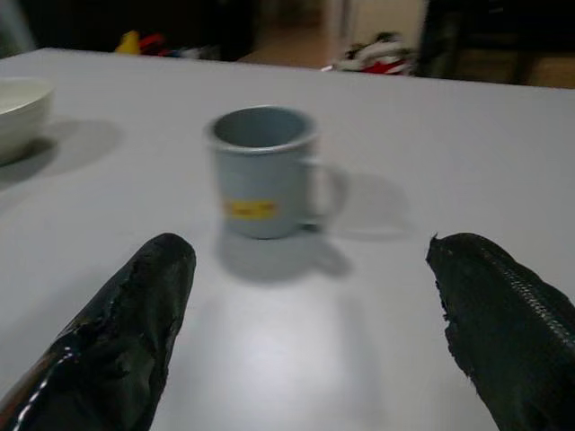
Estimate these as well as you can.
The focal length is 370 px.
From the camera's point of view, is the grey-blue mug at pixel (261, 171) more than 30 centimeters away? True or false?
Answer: false
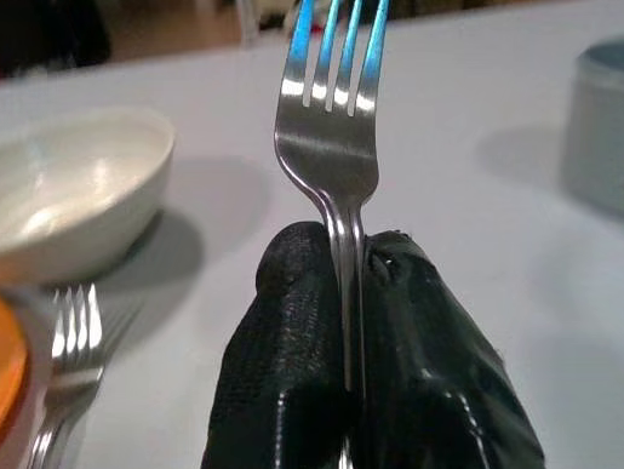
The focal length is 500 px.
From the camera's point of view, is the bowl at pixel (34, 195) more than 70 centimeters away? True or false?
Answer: false
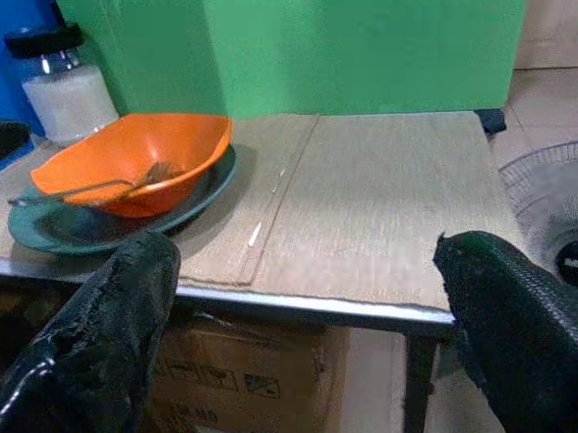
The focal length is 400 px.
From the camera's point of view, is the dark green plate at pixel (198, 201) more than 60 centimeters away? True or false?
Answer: false
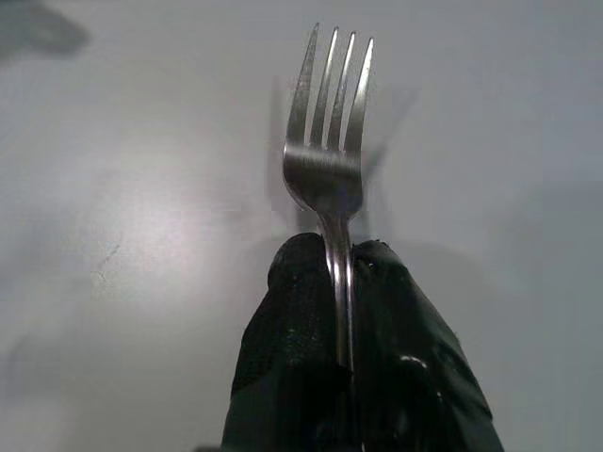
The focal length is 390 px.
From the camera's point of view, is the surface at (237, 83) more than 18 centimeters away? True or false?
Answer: false
